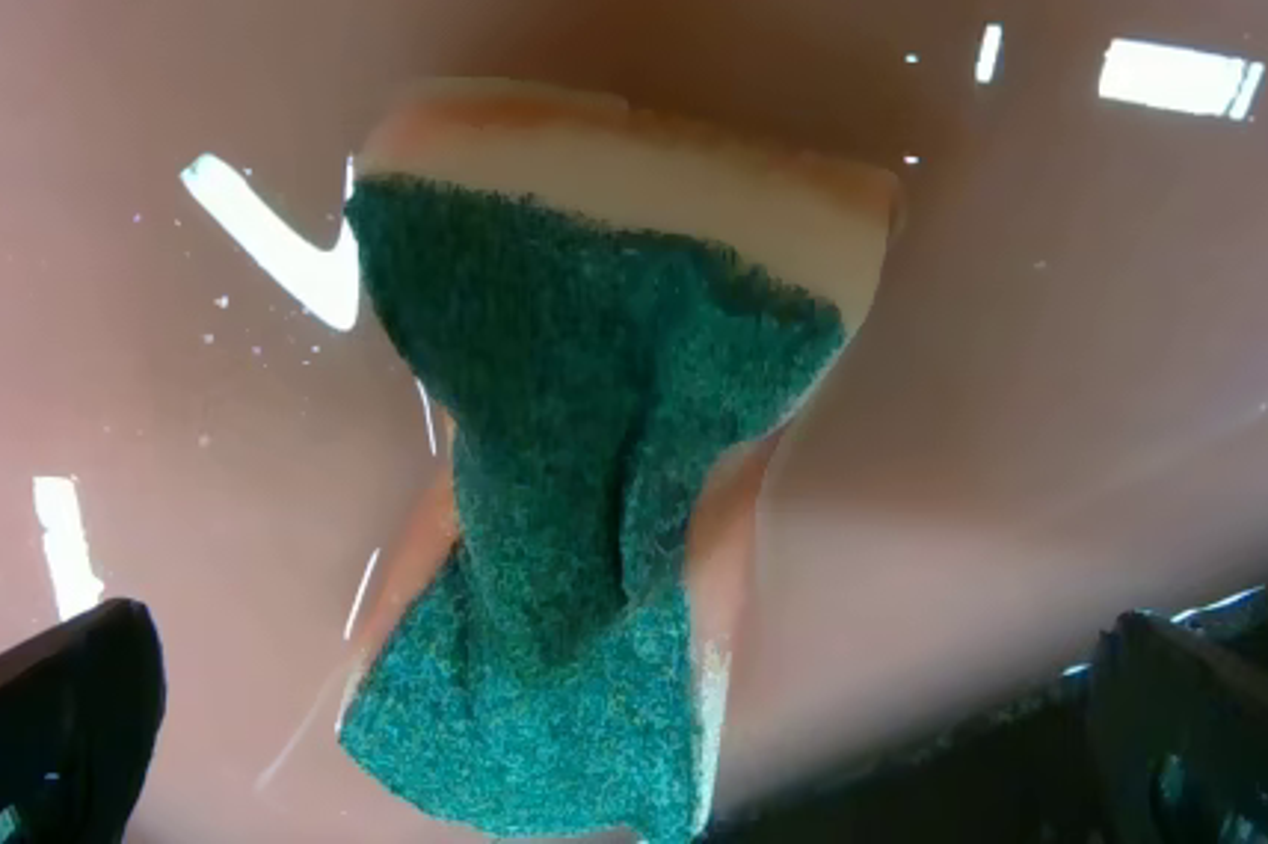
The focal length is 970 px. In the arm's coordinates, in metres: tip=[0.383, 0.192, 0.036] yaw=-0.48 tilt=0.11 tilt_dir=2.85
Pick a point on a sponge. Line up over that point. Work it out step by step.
Sponge: at (564, 516)
Spot straight below the gripper: (627, 600)
Error right in the image ≈ -0.006 m
Error up in the image ≈ 0.010 m
Image right, in the arm's axes = (cos(yaw), sin(yaw)) = (cos(-0.48), sin(-0.48)) = (0.887, -0.462)
Image up, in the arm's axes = (-sin(yaw), cos(yaw)) = (0.462, 0.887)
Move = error right * image right + error up * image up = -0.006 * (0.887, -0.462) + 0.010 * (0.462, 0.887) = (-0.001, 0.012) m
Target = tip + move = (0.383, 0.192) + (-0.001, 0.012) = (0.382, 0.204) m
Length of the move = sqrt((-0.001)^2 + 0.012^2) = 0.012 m
Lined up before the move (within 0.02 m)? 0.012 < 0.02, so yes
